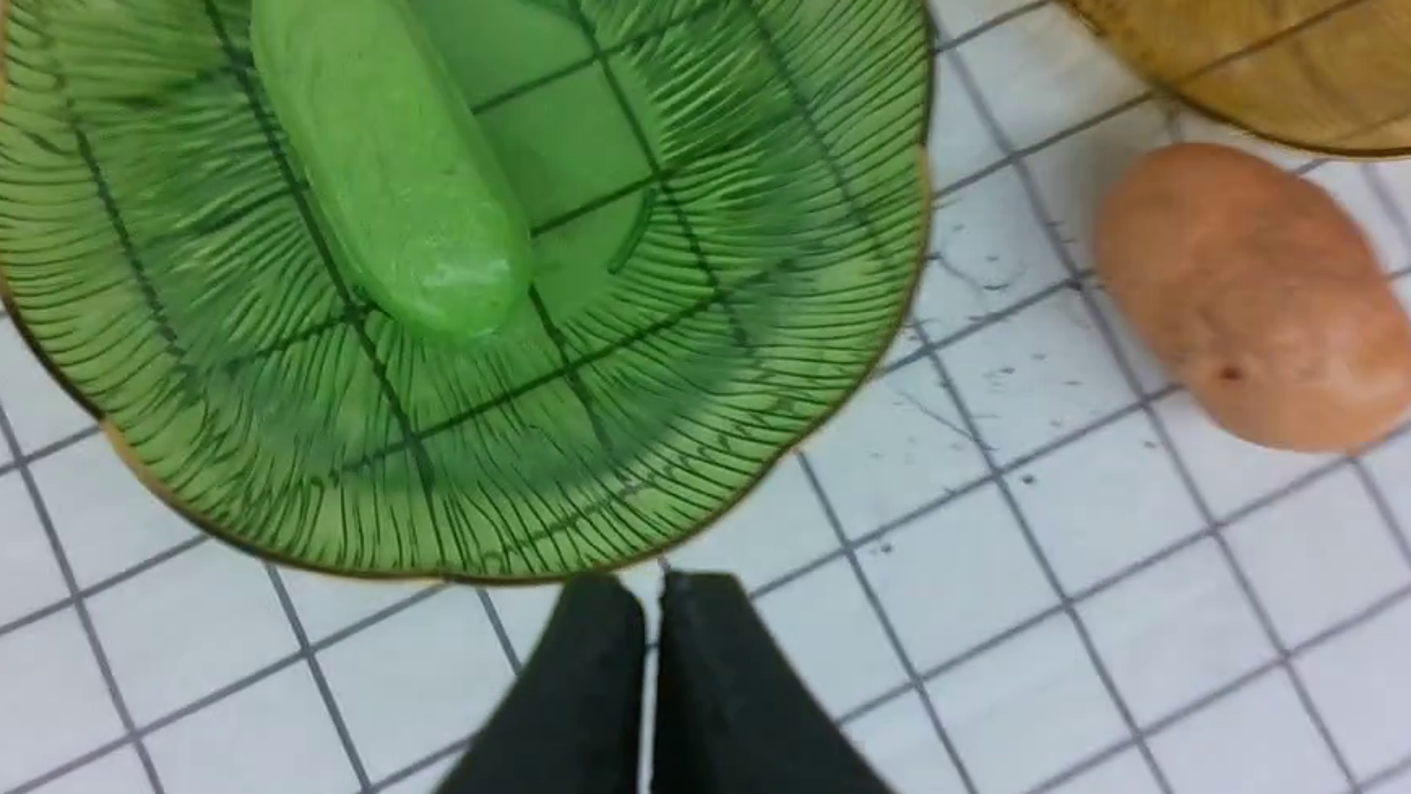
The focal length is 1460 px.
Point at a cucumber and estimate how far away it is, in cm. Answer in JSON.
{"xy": [419, 207], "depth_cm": 36.9}
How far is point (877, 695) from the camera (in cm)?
39.7
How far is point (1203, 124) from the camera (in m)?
0.44
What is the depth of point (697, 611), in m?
0.11
